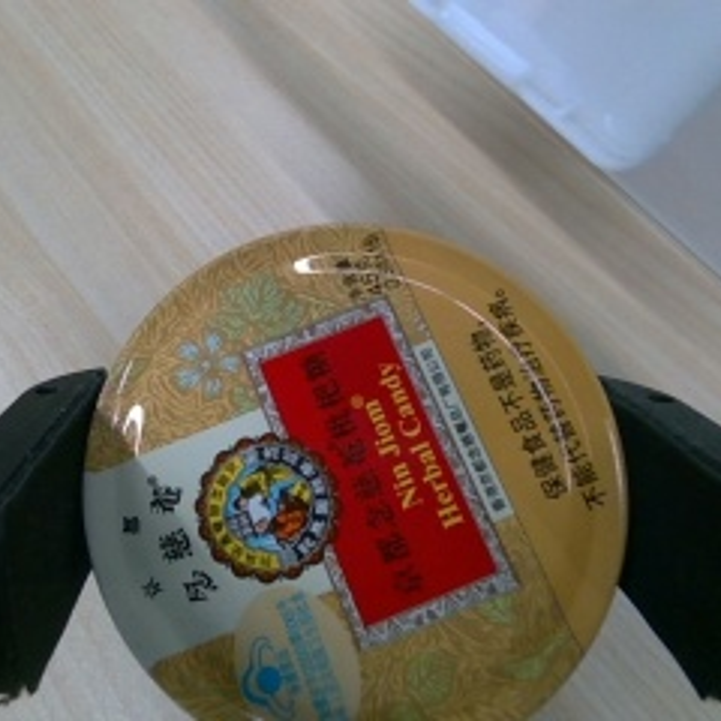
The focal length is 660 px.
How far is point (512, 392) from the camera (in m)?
0.07
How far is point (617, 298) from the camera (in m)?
0.16
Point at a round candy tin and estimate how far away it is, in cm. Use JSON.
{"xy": [358, 500], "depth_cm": 7.1}
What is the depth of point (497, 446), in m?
0.07
